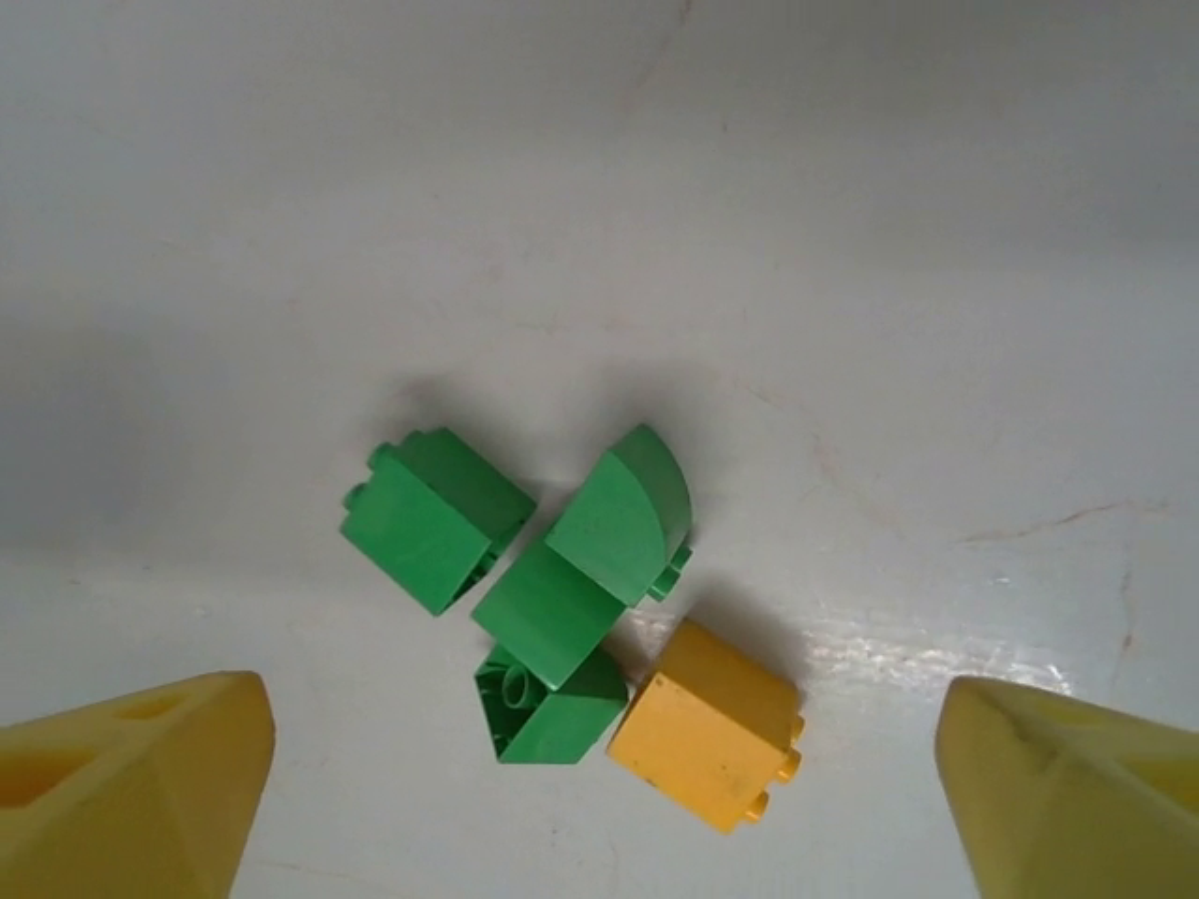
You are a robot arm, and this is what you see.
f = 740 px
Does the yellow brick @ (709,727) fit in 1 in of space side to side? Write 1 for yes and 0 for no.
0

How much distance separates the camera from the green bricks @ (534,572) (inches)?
7.9 in

